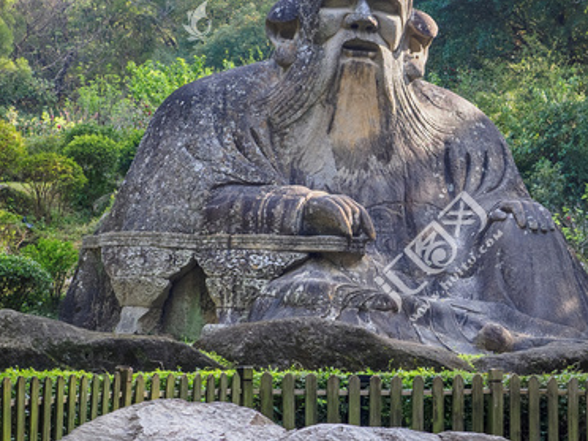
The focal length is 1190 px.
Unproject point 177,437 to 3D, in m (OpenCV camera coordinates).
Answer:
(-0.34, 0.64, 3.56)

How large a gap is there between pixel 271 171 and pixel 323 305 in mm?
1774

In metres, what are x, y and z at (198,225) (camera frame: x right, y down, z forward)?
(-0.77, 0.04, 9.86)

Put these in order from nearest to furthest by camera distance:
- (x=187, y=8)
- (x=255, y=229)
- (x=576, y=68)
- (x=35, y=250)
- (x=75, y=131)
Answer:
(x=255, y=229) < (x=35, y=250) < (x=75, y=131) < (x=576, y=68) < (x=187, y=8)

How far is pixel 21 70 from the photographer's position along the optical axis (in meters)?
35.1

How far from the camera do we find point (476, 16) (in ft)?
90.2

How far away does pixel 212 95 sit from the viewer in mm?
10614

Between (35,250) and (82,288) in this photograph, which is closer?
(82,288)

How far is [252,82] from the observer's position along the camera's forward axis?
10711 mm

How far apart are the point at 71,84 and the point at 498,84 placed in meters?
19.6

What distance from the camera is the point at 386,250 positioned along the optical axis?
9914mm

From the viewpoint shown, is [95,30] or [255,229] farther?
[95,30]

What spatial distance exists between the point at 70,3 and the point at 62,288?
32359mm

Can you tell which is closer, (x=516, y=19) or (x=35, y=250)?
(x=35, y=250)

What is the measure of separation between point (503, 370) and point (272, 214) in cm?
266

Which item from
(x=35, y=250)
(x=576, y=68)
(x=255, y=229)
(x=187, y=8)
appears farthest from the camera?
(x=187, y=8)

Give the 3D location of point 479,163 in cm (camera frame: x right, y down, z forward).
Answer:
(167, -51, 1059)

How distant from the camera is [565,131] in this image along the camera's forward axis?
878 inches

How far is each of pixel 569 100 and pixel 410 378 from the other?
1704cm

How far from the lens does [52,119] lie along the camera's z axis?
2868cm

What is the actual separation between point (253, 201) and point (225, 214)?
0.26 meters

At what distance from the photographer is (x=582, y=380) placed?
280 inches

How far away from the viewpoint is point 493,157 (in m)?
10.7
